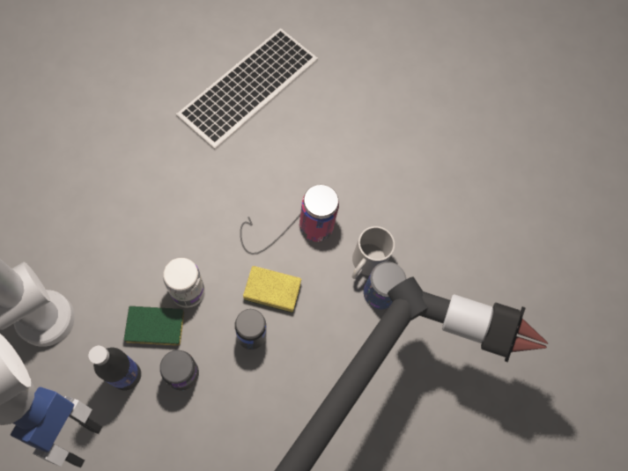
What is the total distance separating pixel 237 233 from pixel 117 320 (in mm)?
311

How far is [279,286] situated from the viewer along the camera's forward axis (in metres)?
1.338

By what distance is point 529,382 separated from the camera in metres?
1.332

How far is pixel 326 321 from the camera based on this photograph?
4.425 feet

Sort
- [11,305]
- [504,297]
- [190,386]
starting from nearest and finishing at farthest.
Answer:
[11,305] < [190,386] < [504,297]

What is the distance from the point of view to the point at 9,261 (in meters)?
1.348

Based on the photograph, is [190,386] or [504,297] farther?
[504,297]

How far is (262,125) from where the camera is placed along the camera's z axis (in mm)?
1509

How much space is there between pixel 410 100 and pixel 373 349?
2.411 ft

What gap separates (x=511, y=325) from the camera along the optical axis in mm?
1092

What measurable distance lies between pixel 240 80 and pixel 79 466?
3.074 feet

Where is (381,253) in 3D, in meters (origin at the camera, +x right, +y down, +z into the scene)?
(0.151, 0.041, 1.408)

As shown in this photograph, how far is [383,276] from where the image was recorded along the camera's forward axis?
127.7cm

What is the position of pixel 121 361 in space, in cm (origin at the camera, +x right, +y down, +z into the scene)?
(-34.5, 22.6, 113.9)

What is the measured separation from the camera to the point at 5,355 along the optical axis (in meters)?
0.783

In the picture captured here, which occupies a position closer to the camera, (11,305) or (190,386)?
(11,305)

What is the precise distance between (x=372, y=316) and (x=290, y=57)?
0.674 m
